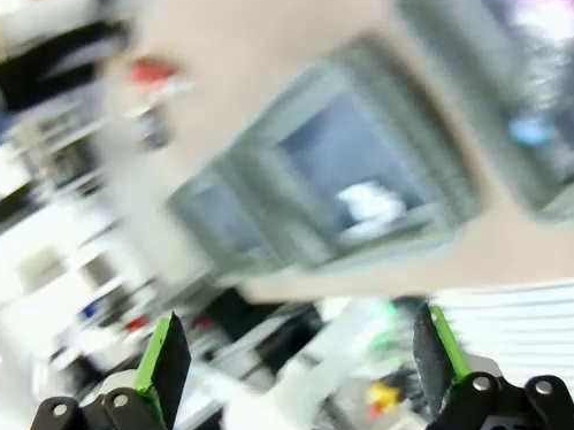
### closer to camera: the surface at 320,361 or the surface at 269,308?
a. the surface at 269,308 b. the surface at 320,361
b.

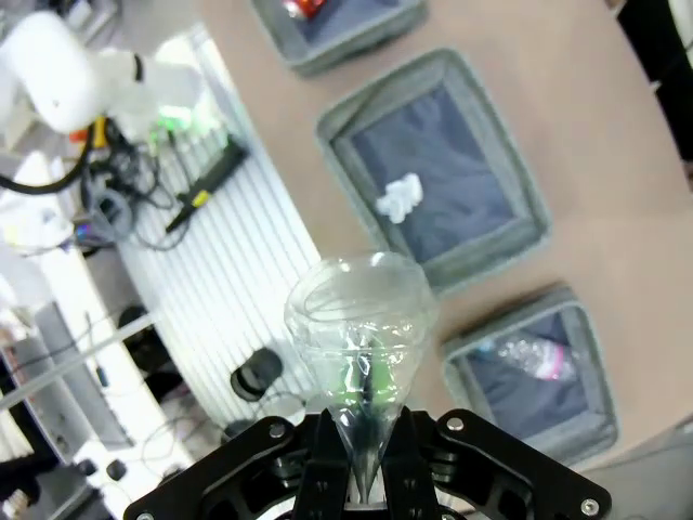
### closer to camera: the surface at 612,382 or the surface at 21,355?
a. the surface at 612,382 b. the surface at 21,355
a.

